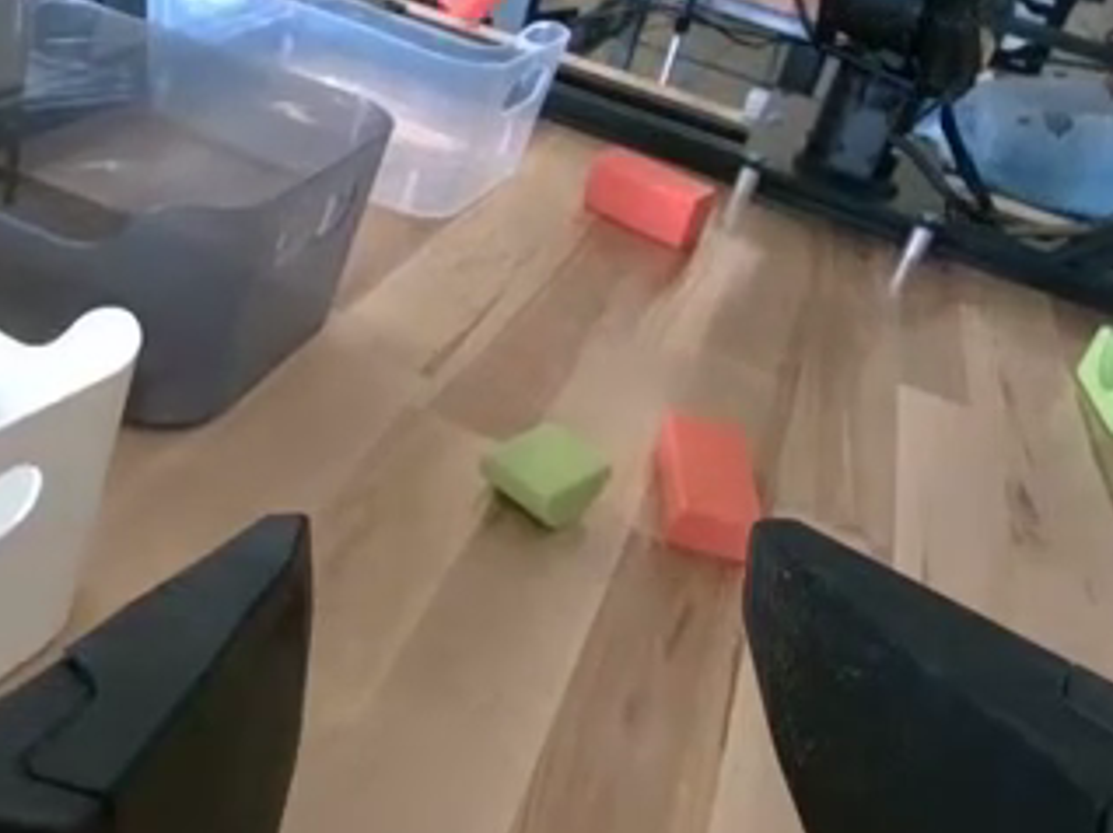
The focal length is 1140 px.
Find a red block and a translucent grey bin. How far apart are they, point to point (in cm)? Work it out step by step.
Red block: at (705, 477), depth ≈ 38.9 cm
Translucent grey bin: at (54, 155), depth ≈ 50.7 cm
Offset across the image ≈ 29.6 cm
Depth offset = 50.7 − 38.9 = 11.8 cm
Distance = √(offset across the image² + depth offset²) = √(29.6² + 11.8²) = 31.9 cm
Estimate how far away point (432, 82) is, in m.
0.550
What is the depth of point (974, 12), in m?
0.627
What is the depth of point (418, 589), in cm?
33.0
